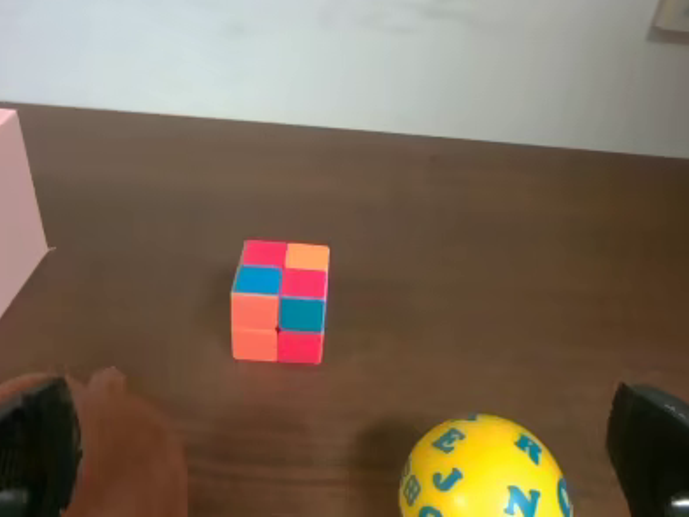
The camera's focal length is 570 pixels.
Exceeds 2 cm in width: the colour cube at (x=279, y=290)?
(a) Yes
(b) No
(a) Yes
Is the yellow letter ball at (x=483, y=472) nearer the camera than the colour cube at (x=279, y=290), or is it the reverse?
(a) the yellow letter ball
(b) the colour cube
(a) the yellow letter ball
